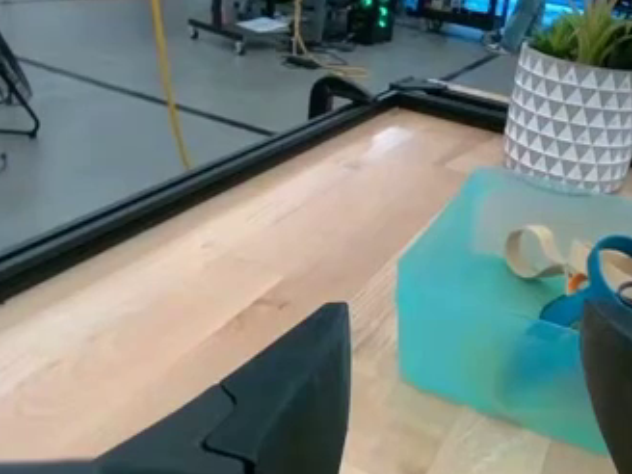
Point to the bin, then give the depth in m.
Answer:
(455, 311), 0.292 m

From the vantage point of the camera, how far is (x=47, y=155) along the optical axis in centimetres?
272.5

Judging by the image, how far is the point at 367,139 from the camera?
665 mm

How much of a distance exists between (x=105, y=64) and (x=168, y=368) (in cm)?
398.3

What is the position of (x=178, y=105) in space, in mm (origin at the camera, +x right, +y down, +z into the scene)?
(-728, -714, 3462)

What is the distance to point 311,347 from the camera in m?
0.087

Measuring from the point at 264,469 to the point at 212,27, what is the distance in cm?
504.9

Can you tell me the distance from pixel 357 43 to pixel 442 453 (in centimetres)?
509.4

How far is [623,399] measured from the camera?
3.34 inches

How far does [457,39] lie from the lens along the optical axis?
5385mm

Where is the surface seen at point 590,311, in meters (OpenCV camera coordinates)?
(0.045, 0.012, 0.098)

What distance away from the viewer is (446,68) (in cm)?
453.6

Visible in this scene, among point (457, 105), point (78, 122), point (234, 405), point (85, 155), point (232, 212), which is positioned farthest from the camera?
point (78, 122)

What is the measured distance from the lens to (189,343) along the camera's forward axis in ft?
1.160

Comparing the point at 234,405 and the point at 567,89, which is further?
the point at 567,89

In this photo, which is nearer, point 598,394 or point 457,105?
point 598,394

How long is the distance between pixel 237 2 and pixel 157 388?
16.831ft

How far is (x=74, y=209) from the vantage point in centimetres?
232.8
